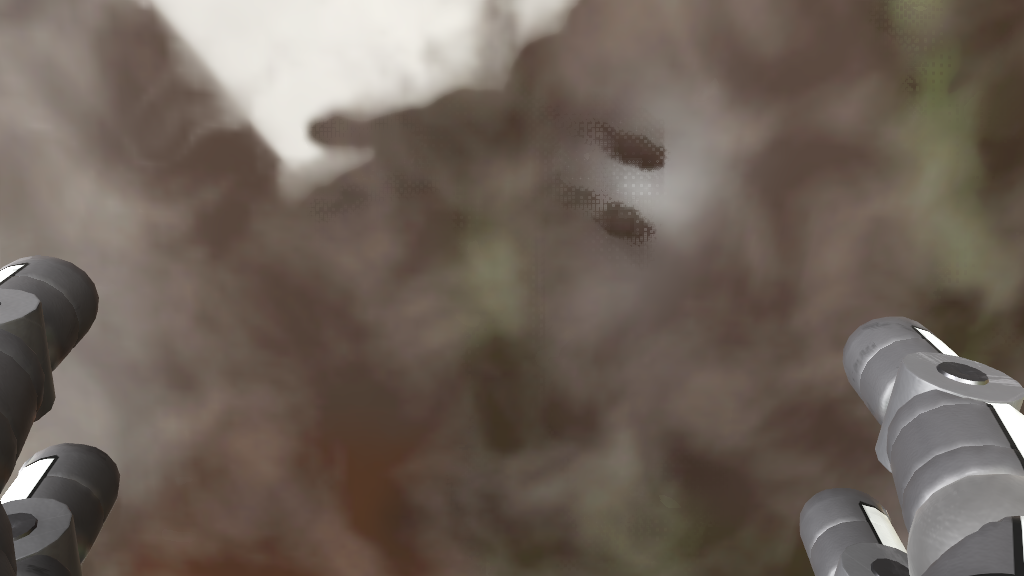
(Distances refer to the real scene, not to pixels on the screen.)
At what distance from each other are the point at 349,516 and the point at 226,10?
0.178m

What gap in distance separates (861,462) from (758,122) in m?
0.135

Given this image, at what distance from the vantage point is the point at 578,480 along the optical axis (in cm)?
26.5

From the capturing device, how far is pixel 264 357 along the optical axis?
0.802ft

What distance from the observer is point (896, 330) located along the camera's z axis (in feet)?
0.401

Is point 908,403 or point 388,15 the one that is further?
point 388,15

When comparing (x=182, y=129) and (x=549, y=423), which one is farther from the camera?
(x=549, y=423)

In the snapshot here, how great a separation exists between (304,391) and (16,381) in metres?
0.163

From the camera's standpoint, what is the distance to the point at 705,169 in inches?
8.90

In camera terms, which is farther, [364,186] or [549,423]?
[549,423]

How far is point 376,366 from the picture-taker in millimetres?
247

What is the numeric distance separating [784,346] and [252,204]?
7.27 inches

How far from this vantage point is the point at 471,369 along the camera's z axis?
0.814 ft

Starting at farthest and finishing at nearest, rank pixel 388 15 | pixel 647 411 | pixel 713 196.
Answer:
pixel 647 411 → pixel 713 196 → pixel 388 15

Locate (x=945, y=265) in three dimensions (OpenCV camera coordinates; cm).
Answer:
(14.5, -0.8, 23.9)

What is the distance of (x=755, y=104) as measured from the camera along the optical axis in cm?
22.0

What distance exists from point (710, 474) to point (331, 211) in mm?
166

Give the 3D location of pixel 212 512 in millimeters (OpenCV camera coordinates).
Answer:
(-112, 84, 266)

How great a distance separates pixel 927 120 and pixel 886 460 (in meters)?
0.156

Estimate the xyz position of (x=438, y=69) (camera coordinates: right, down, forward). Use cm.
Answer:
(-2.2, -6.5, 21.4)

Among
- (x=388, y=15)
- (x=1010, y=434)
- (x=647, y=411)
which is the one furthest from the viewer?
(x=647, y=411)

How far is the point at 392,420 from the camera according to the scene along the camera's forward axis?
254mm

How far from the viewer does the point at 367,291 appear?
0.778 ft
